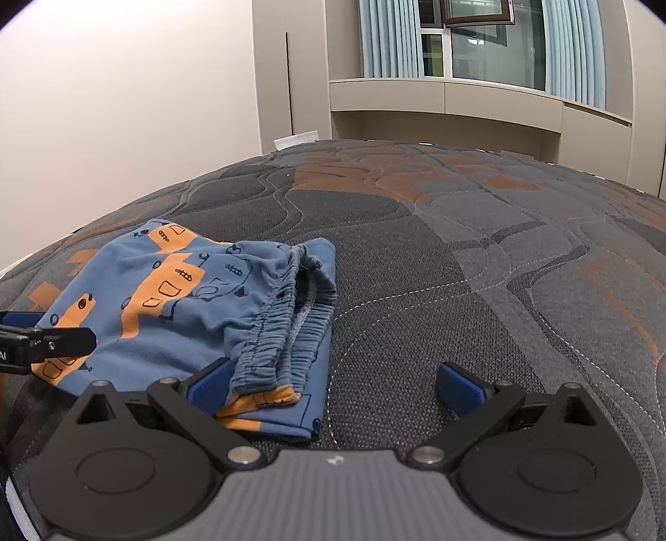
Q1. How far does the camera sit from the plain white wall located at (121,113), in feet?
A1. about 3.7 ft

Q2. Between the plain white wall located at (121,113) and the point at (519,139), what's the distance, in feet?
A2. about 7.7 ft

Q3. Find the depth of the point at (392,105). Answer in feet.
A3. about 5.3 ft

